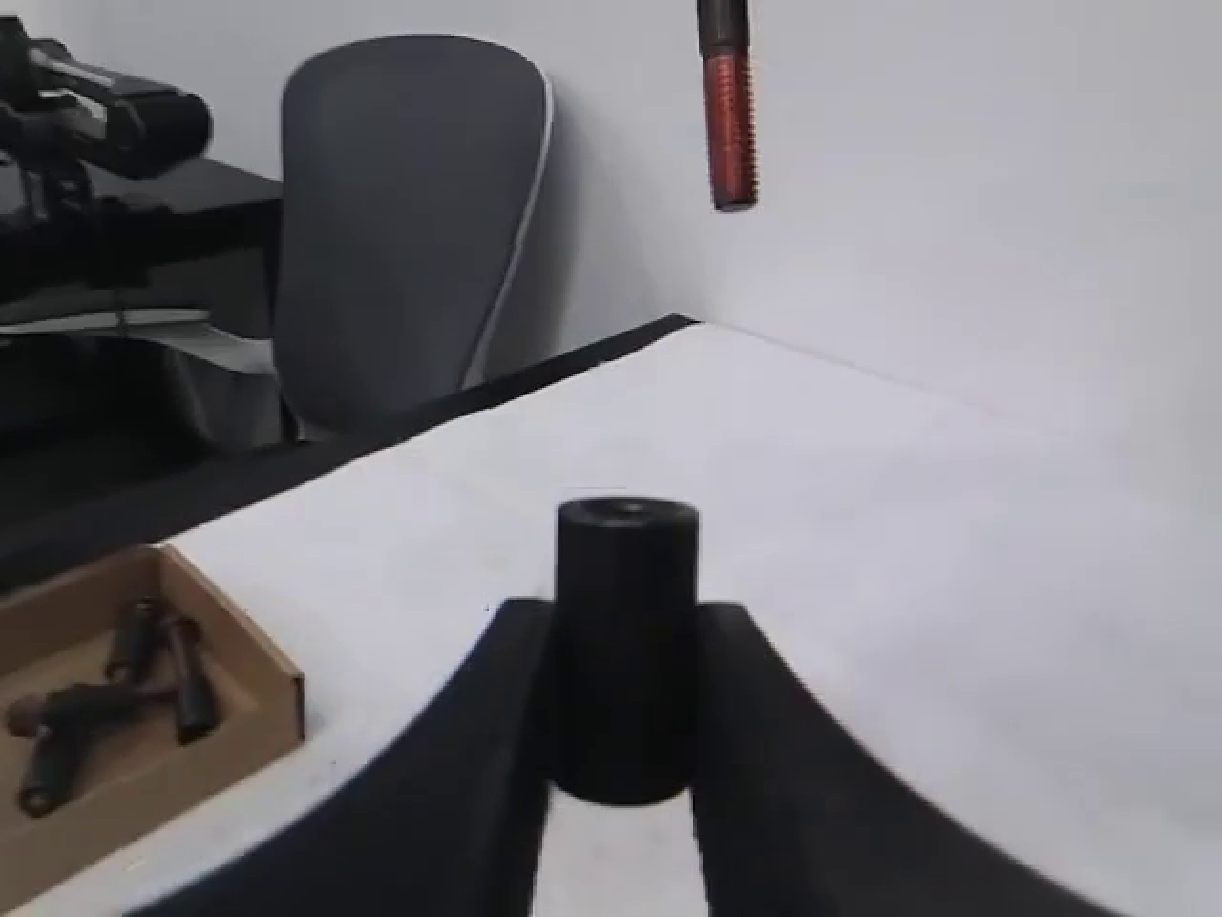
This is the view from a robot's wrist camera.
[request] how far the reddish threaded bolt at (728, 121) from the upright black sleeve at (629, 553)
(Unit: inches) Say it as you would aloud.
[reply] four inches
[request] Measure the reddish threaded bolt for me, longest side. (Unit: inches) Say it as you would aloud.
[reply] one inch
